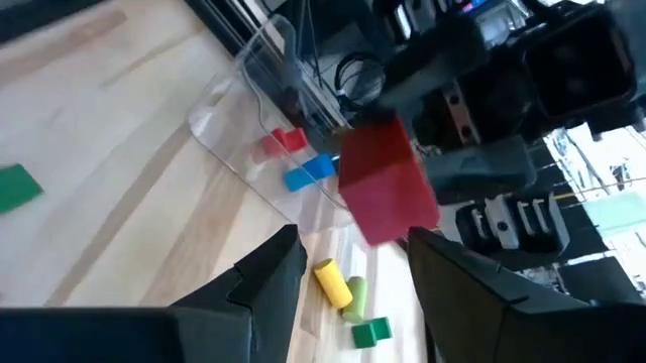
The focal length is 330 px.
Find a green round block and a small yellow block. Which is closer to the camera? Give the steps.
Green round block: at (357, 283), depth ≈ 47.5 cm
Small yellow block: at (326, 268), depth ≈ 42.7 cm
Comparison: 42.7 < 47.5
Closer to the camera: small yellow block
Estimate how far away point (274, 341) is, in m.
0.072
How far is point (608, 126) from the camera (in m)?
0.162
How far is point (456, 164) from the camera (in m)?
0.158
